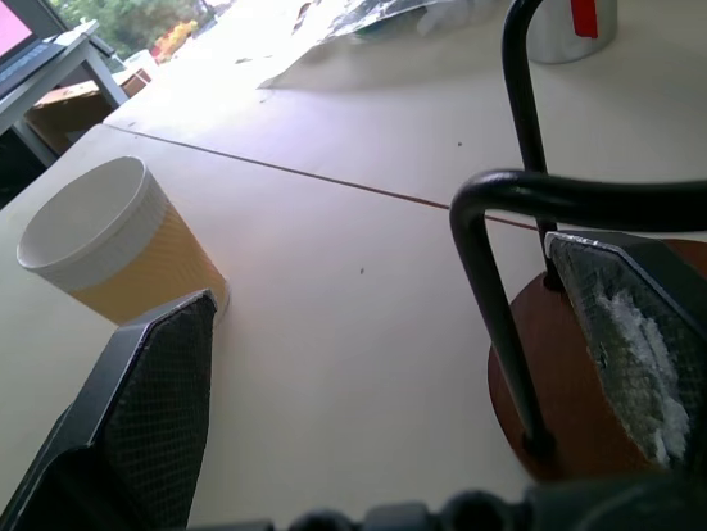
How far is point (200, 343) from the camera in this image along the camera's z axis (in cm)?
9.1

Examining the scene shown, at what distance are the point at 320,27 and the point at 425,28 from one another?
0.098 meters

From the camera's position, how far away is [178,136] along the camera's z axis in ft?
1.586

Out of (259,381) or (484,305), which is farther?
(259,381)

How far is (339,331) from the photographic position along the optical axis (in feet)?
0.749

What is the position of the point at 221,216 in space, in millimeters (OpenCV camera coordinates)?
(-90, -34, 342)

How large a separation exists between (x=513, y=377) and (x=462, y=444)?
50 millimetres

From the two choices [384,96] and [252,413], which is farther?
[384,96]

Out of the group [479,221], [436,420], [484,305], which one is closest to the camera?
[479,221]

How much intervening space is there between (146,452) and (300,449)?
138mm

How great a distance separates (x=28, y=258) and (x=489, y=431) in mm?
206

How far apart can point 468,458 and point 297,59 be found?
0.415 metres

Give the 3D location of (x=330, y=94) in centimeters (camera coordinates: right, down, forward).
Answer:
(-1.9, -13.7, 40.4)

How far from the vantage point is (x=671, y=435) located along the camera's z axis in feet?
0.225

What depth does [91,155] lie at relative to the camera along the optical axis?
1.796 ft

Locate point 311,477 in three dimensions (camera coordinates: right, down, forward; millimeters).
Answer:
(-16, 78, 185)

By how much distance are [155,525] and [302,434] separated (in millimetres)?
140

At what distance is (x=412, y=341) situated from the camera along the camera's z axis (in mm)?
207

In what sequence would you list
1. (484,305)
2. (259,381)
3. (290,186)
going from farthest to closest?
1. (290,186)
2. (259,381)
3. (484,305)

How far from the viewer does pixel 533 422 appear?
0.470ft

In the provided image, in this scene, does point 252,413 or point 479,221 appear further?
point 252,413

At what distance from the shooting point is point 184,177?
0.413 m

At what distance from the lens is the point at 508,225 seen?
225mm
